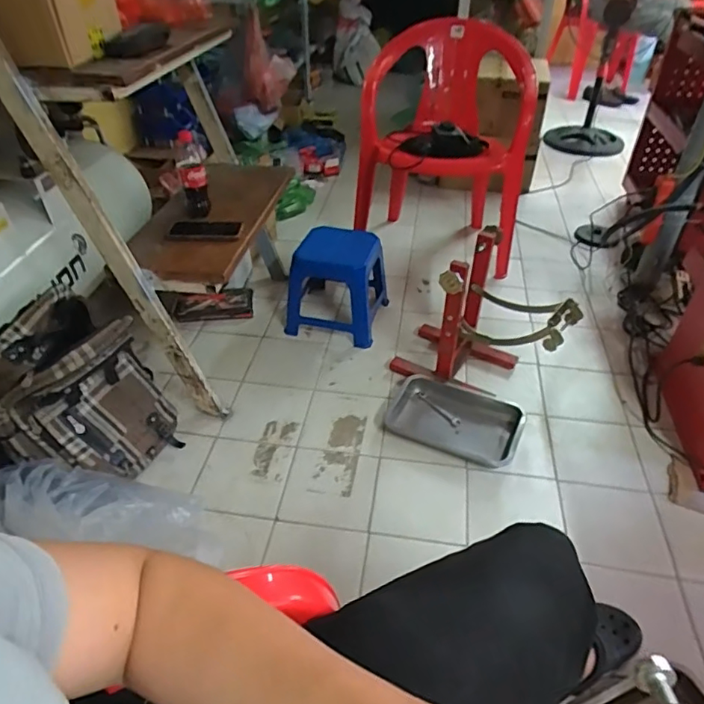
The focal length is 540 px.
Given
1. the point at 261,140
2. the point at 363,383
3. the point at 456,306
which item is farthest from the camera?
the point at 261,140

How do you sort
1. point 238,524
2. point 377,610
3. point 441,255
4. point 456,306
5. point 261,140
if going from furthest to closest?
point 261,140 > point 441,255 > point 456,306 > point 238,524 > point 377,610

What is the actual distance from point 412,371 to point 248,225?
1.796 ft

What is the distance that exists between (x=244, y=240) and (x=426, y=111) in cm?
94.3

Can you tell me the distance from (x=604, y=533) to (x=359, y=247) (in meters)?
0.905

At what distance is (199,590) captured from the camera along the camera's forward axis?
0.339 metres

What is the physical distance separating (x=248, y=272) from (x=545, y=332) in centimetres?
99.3

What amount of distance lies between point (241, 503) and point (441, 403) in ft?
1.790

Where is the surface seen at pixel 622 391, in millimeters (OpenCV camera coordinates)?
(688, 100, 1371)

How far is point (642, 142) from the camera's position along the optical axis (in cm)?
194.1

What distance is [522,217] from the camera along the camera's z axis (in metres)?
2.036

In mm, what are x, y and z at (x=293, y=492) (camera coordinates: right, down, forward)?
(-128, 305, 1174)

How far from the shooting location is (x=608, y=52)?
2.253 meters

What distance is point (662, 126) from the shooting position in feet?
6.159

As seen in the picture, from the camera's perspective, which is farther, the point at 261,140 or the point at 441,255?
the point at 261,140

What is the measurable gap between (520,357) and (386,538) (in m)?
0.640

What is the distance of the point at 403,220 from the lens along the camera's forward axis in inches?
81.20

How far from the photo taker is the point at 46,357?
3.146ft

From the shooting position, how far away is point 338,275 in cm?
149.9

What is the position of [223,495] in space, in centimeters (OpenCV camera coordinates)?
(-27.1, 30.4, 114.3)

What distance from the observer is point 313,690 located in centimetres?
28.1

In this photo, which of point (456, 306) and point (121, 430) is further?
point (456, 306)

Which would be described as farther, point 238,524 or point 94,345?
point 238,524
